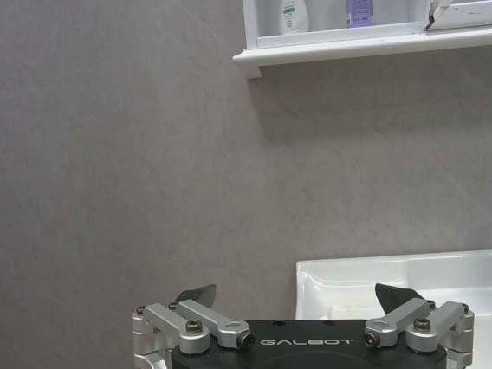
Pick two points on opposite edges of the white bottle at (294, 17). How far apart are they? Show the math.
Physical span ≈ 4.6 cm
Opposite edges: (280, 17), (308, 17)
Span in the image = 308 − 280 = 28 px
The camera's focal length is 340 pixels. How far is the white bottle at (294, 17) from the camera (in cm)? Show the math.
Distance = focal length × physical span / span in the image = 340 × 4.6 / 28 = 55.9 cm
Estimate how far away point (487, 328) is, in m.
0.579
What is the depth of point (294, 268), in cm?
71.3
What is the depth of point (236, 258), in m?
0.717
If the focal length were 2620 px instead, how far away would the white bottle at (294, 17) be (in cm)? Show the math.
Distance = focal length × physical span / span in the image = 2620 × 4.6 / 28 = 430.4 cm
